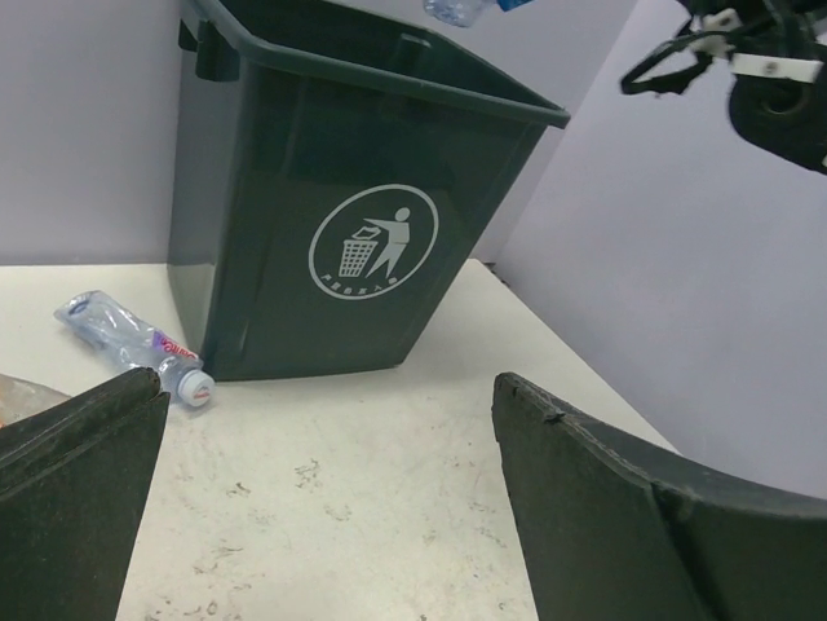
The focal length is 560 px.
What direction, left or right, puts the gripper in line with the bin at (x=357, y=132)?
Right, that's it.
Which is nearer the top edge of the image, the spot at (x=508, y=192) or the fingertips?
The spot at (x=508, y=192) is nearer the top of the image than the fingertips.
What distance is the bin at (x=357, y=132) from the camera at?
It's 16.8 in away.
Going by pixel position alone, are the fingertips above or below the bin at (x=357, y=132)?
The fingertips appear below the bin at (x=357, y=132) in the camera image.
